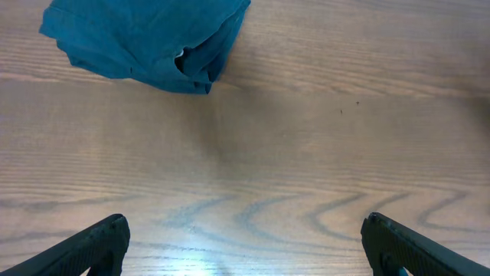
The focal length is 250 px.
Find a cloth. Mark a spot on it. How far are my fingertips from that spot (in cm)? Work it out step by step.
Where the fingertips would meet: at (244, 226), depth ≈ 9.5 cm
Cloth: at (155, 41), depth ≈ 35.4 cm
Ahead = object depth − fingertip depth = 35.4 − 9.5 = 25.9 cm
Right of the fingertips ≈ -12.9 cm
Down from the fingertips ≈ -17.2 cm
Straight-line distance = √(ahead² + right² + down²) = √(25.9² + (-12.9)² + (-17.2)²) = 33.7 cm
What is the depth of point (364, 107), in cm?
45.4
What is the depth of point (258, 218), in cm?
38.9
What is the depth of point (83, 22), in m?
0.35
